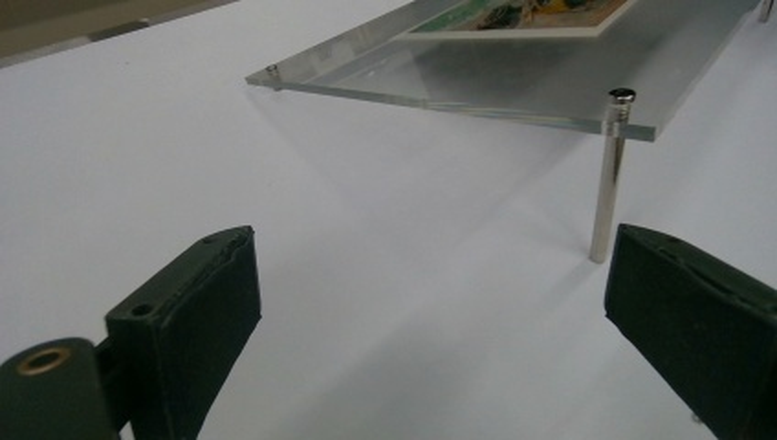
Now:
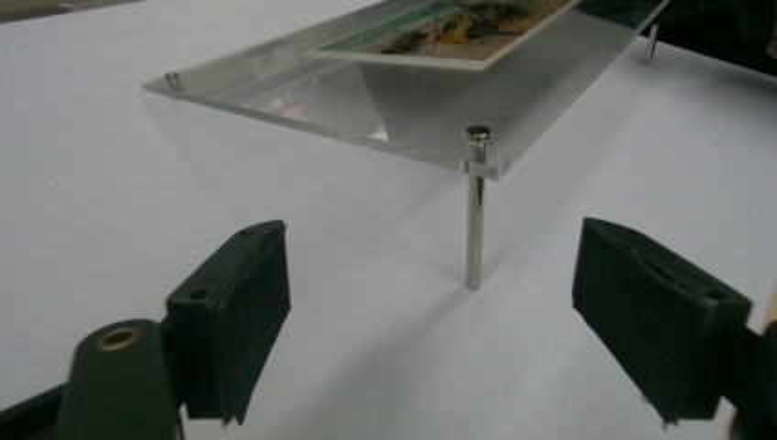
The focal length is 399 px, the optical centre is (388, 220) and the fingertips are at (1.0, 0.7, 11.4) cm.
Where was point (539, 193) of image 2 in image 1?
[659, 163]
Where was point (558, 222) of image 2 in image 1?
[684, 193]
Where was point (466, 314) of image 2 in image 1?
[590, 289]
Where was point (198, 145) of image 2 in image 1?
[303, 132]
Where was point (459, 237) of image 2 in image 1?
[575, 210]
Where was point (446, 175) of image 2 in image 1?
[555, 148]
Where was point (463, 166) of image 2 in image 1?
[606, 129]
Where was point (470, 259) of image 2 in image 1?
[597, 230]
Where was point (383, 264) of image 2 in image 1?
[500, 239]
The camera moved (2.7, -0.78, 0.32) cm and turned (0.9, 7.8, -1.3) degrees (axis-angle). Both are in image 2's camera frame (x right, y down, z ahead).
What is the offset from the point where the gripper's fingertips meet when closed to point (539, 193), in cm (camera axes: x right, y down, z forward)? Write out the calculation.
Same point in image 1: (659, 163)
Lens distortion: small
Without the rotation = (659, 163) rotated by (-0.9, -7.8, 1.3) degrees = (587, 179)
Shift in x = 587 - 539 = 48 px
Pixels from centre = 587 - 388 = 199 px
Depth = (focal length * move right - pixels from centre * move ahead) / shift = (399 * 2.7 - 199 * 0.32) / 48 = (1077.3 - 63.68) / 48 = 1013.62 / 48 = 21.1 cm
Right of the camera = (x - centre x) * depth / focal length = (539 - 388) * 21.1 / 399 = 8.0 cm
Down from the camera = (y - centre y) * depth / focal length = (193 - 220) * 21.1 / 399 = -1.4 cm
From the fingertips = (right, down, depth) - fingertips = (8.0, -1.4, 21.1) - (1.0, 0.7, 11.4) = (7.0, -2.1, 9.7) cm
Between the fingers? no
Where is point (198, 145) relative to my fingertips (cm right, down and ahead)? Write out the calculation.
Same point in image 1: (303, 132)
Lens distortion: small
Without the rotation = (303, 132) rotated by (-0.9, -7.8, 1.3) degrees = (247, 133)
Shift in x = 247 - 198 = 49 px
Pixels from centre = 247 - 388 = -141 px
Depth = (focal length * move right - pixels from centre * move ahead) / shift = (399 * 2.7 - (-141) * 0.32) / 49 = (1077.3 - (-45.12)) / 49 = 1122.42 / 49 = 22.9 cm
Right of the camera = (x - centre x) * depth / focal length = (198 - 388) * 22.9 / 399 = -10.9 cm
Down from the camera = (y - centre y) * depth / focal length = (145 - 220) * 22.9 / 399 = -4.3 cm
From the fingertips = (right, down, depth) - fingertips = (-10.9, -4.3, 22.9) - (1.0, 0.7, 11.4) = (-11.9, -5.0, 11.5) cm
Between the fingers? no
